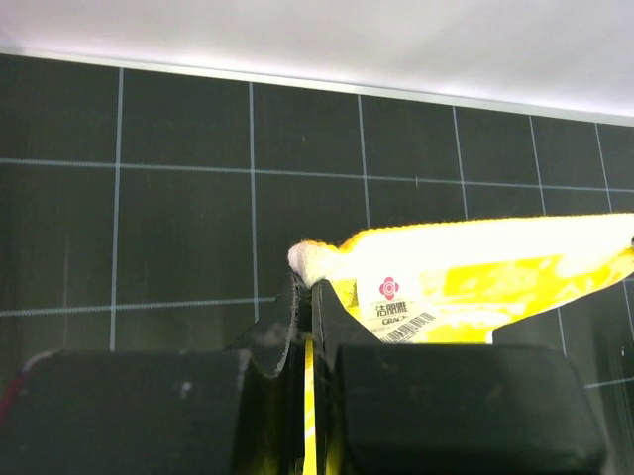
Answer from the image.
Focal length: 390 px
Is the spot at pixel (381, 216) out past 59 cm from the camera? No.
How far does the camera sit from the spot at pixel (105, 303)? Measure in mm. Its depth is about 280 mm.
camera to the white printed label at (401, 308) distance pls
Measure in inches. It's 6.6 in away.
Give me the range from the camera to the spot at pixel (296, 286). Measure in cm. The spot at pixel (296, 286) sits about 13.4 cm away.
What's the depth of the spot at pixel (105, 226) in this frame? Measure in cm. Depth: 28.8 cm.
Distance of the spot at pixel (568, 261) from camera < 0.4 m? Yes.
